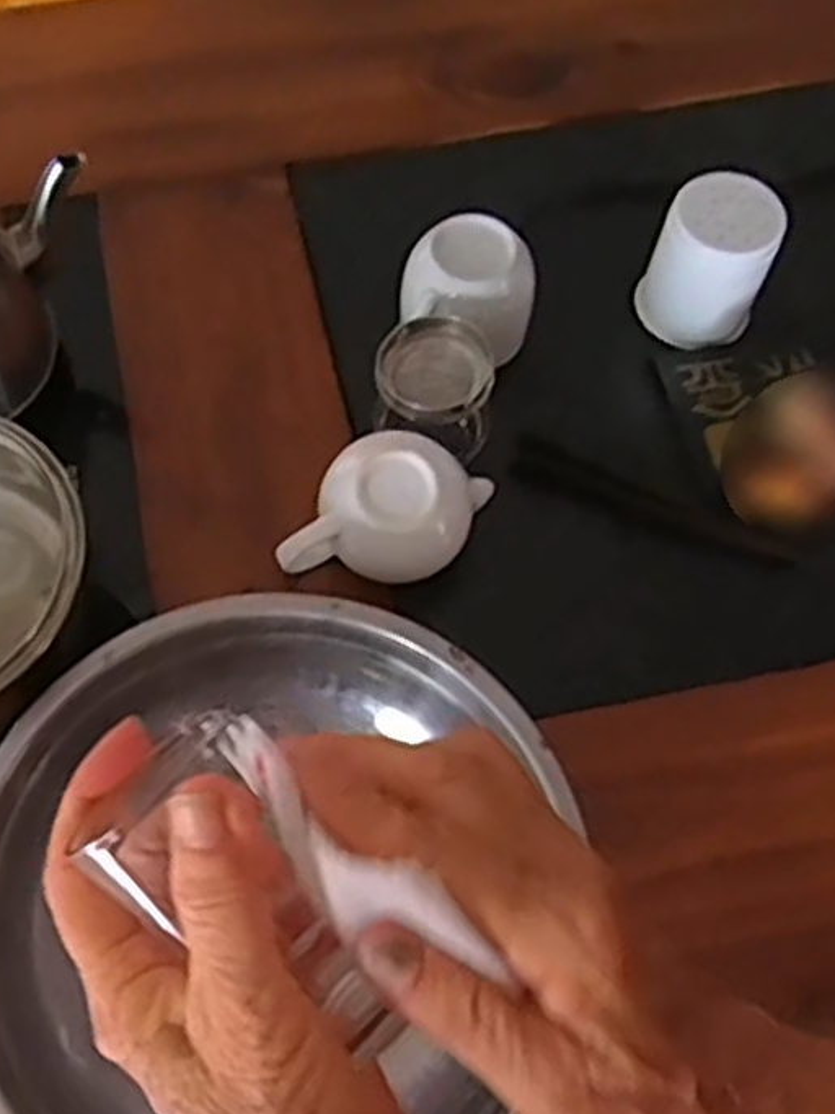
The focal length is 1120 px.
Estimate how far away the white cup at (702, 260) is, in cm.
64.6
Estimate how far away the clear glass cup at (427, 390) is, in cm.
60.7
